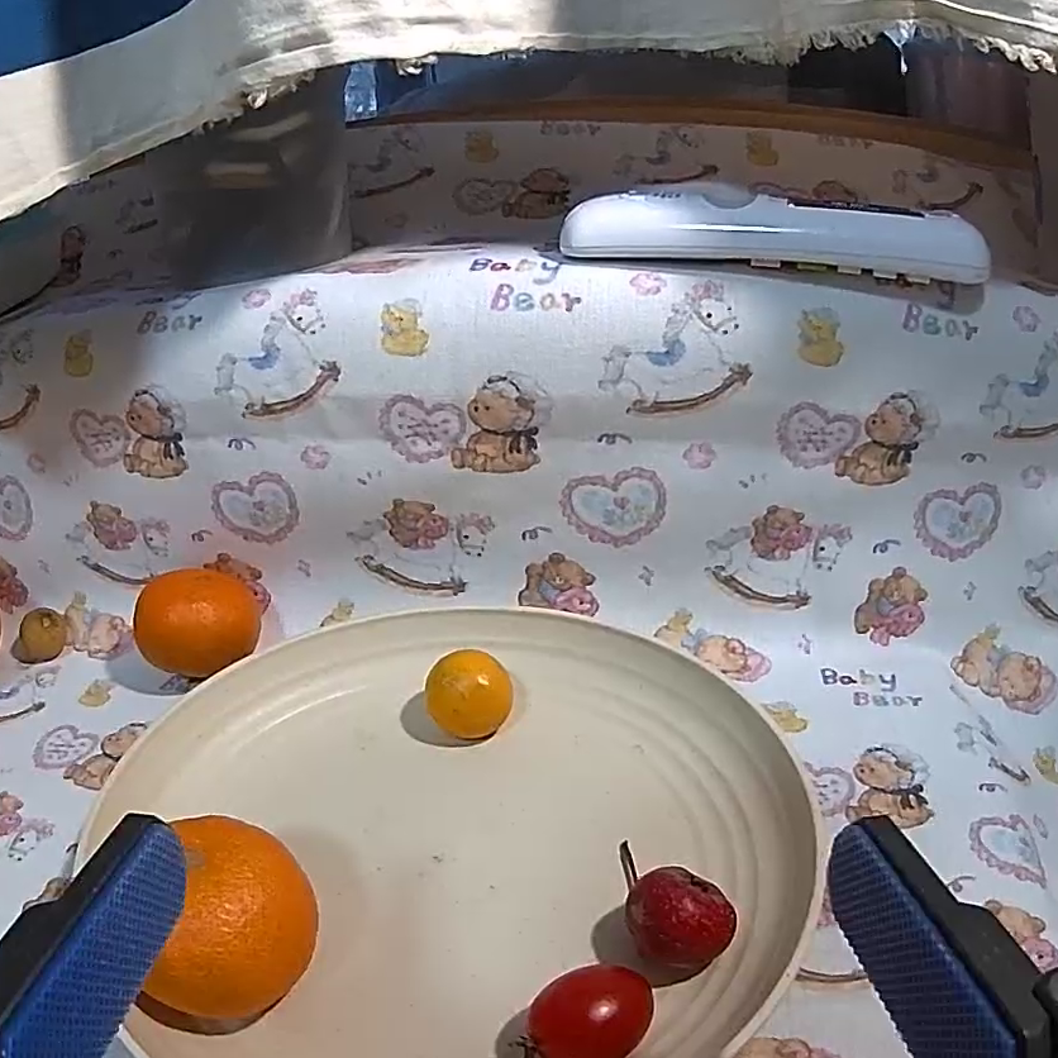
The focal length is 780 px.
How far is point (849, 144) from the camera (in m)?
0.295
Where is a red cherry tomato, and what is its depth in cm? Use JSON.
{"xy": [592, 1018], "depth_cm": 13.9}
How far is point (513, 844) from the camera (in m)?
0.206
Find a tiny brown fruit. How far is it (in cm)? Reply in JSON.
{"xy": [42, 635], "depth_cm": 30.0}
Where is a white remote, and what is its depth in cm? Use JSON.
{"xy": [776, 243], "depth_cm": 20.8}
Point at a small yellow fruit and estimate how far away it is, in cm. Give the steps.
Pixel: (468, 695)
Opposite edges: (436, 663), (500, 728)
Size in the image = sqrt((500 - 436)^2 + (728 - 663)^2) = 91 px
Actual size ≈ 2.8 cm
Depth = focal length * actual size / size in the image = 780 * 2.8 / 91 = 24.0 cm
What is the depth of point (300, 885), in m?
0.162
